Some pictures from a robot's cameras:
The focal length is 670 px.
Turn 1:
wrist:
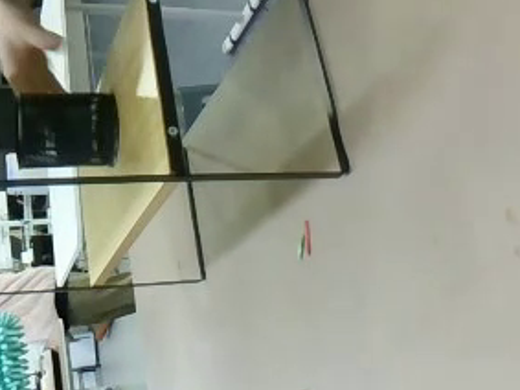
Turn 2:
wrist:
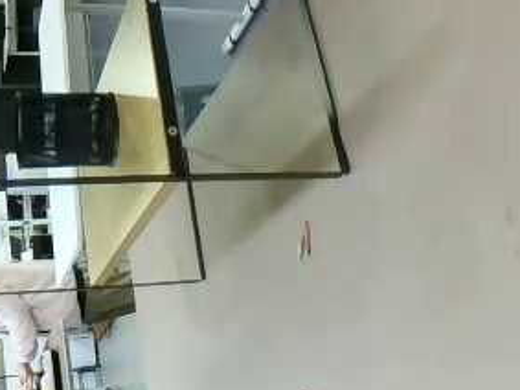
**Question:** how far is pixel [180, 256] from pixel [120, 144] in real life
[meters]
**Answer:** 0.394 m

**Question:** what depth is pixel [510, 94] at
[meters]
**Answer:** 0.397 m

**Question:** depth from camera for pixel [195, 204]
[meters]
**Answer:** 0.930 m

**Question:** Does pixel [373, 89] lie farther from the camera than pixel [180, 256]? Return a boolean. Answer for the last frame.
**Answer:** False

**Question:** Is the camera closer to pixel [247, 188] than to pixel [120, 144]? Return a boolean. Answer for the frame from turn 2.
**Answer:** False

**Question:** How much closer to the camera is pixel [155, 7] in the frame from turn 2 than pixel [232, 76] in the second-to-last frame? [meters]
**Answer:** 0.246 m

